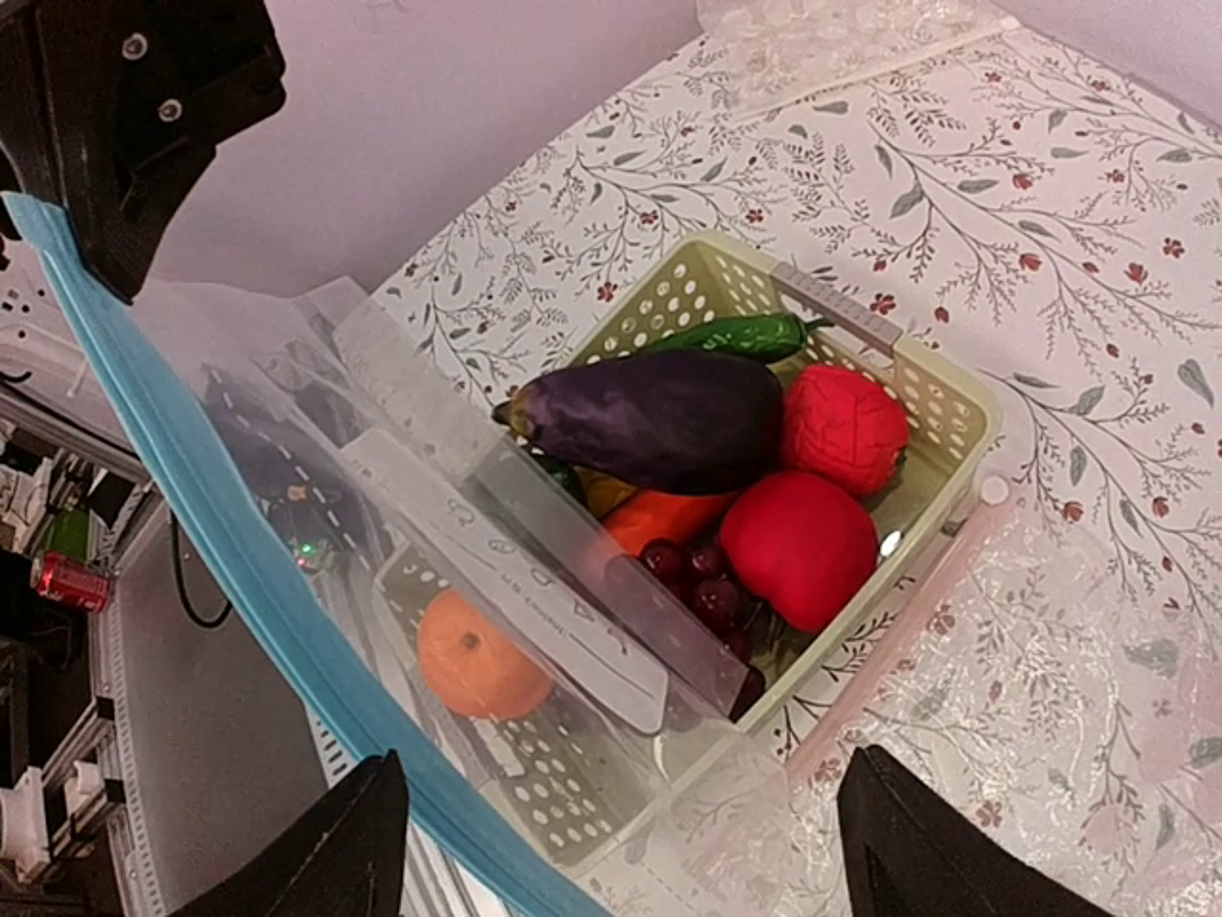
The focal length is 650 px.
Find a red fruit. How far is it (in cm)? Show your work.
Pixel: (799, 543)
Opposite edges: (755, 594), (844, 494)
Apparent span = √((844 - 755)² + (594 - 494)²) = 134 px
Physical span ≈ 6.0 cm
Depth = focal length · physical span / apparent span = 650 · 6.0 / 134 = 29.1 cm
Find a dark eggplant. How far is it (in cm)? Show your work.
Pixel: (673, 421)
Opposite edges: (637, 354), (637, 486)
Apparent span = 486 - 354 = 132 px
Physical span ≈ 6.4 cm
Depth = focal length · physical span / apparent span = 650 · 6.4 / 132 = 31.5 cm
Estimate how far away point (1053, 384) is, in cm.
31.3
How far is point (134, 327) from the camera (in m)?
0.090
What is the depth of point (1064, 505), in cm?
28.8
